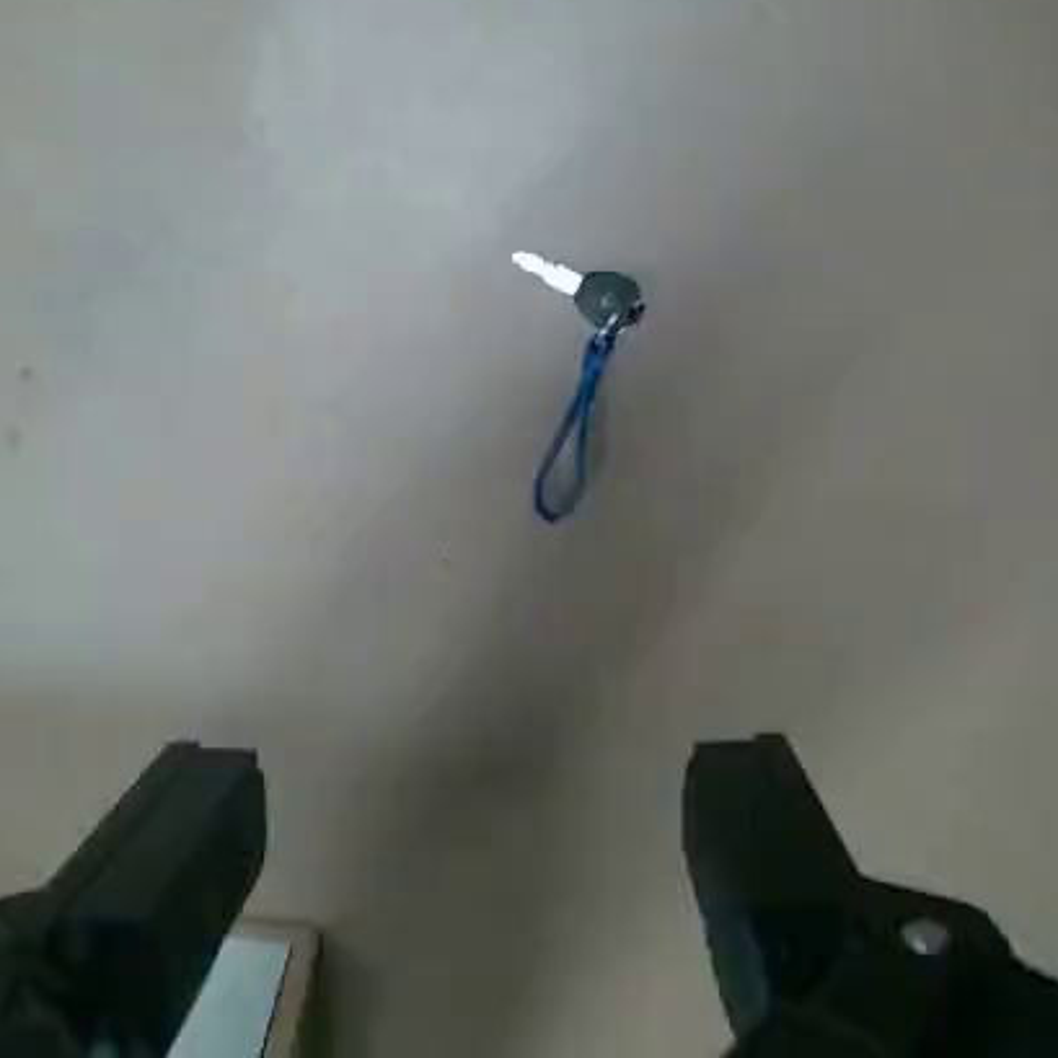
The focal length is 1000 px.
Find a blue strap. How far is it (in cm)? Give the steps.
Position in the image: (575, 422)
Endpoints: (550, 522), (599, 328)
Span in the image = sqrt((599 - 550)^2 + (522 - 328)^2) = 200 px
Real span ≈ 10.1 cm
Depth = focal length * real span / span in the image = 1000 * 10.1 / 200 = 50.5 cm
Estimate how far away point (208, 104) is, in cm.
45.6
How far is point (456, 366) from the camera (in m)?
0.49
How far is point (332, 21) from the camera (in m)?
0.45
